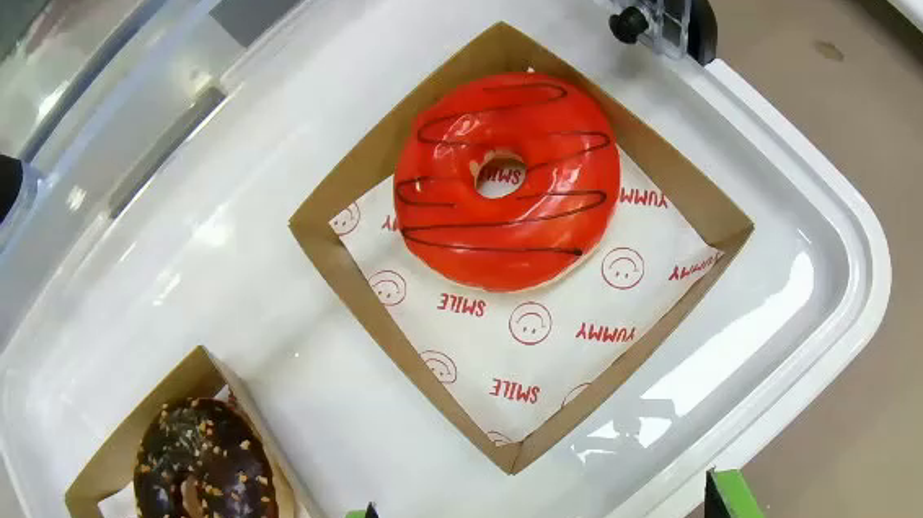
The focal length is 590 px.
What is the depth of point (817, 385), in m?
0.20
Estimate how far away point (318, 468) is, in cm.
24.9
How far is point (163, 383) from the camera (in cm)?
23.7
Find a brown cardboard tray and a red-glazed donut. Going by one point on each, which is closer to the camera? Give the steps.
Brown cardboard tray: pixel (501, 49), depth ≈ 24.0 cm
Red-glazed donut: pixel (512, 241), depth ≈ 21.6 cm
Depths: 21.6 < 24.0
Closer: red-glazed donut
